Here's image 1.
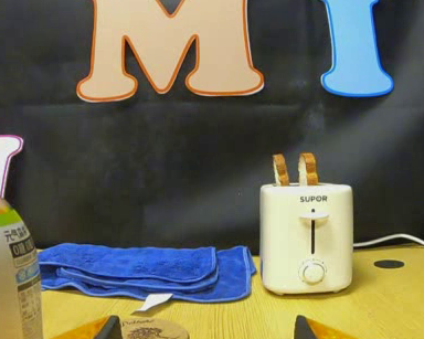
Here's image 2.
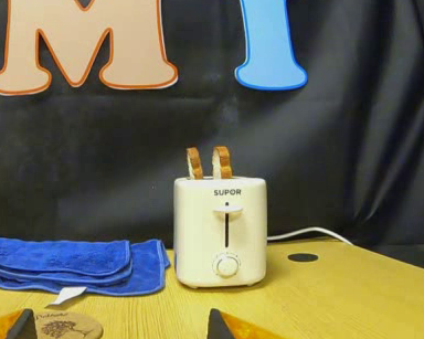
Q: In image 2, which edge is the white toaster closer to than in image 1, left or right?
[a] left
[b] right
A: a
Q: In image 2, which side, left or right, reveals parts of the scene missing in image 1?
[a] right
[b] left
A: a
